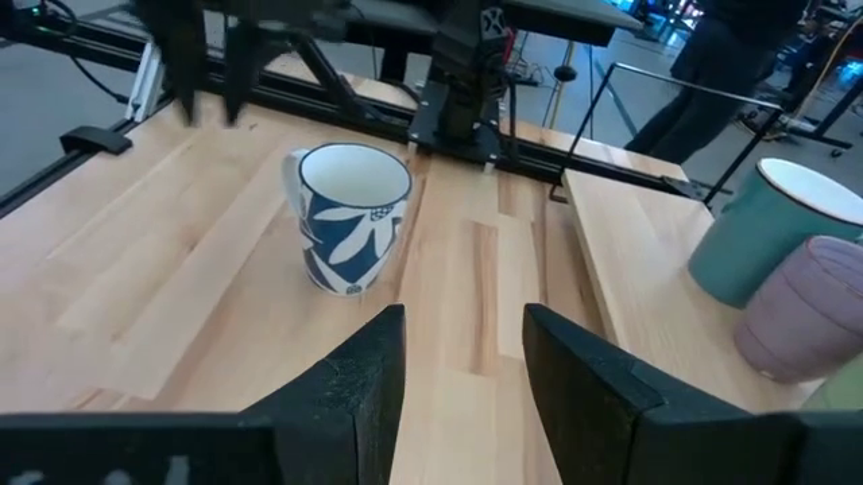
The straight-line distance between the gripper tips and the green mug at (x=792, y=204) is 38 centimeters.
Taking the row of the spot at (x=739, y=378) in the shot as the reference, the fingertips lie above it.
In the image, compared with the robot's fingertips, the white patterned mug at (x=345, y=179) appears higher.
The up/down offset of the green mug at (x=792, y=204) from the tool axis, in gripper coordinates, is 4 centimeters down.
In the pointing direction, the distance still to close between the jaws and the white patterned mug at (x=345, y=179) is 26 centimeters.
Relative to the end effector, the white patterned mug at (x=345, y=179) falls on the left.
